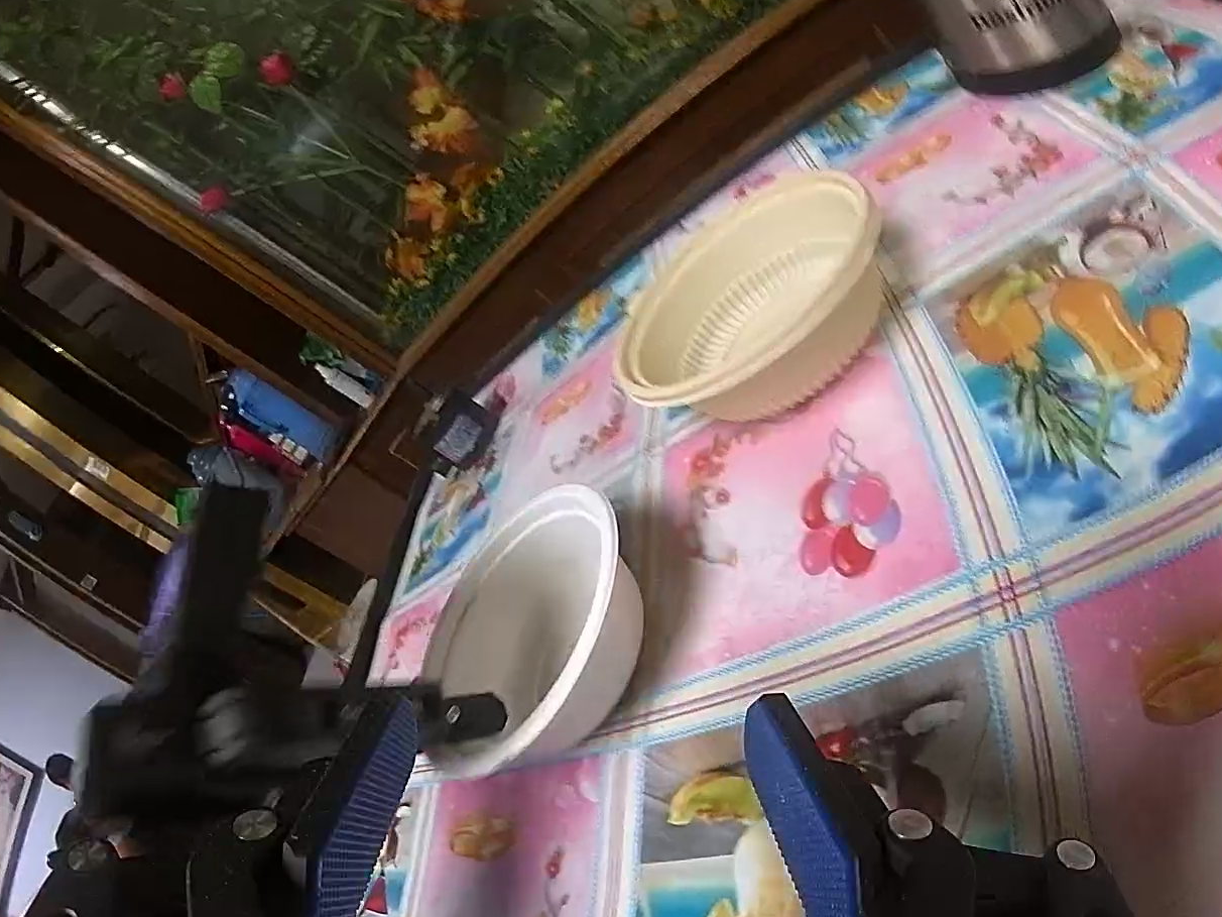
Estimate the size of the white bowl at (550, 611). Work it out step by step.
Real span ~ 12.0 cm
Opposite edges: (474, 778), (604, 498)
Apparent span = sqrt((604 - 474)**2 + (778 - 498)**2) = 309 px
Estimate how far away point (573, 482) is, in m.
0.37
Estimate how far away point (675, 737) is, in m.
0.21
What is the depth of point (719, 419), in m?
0.28
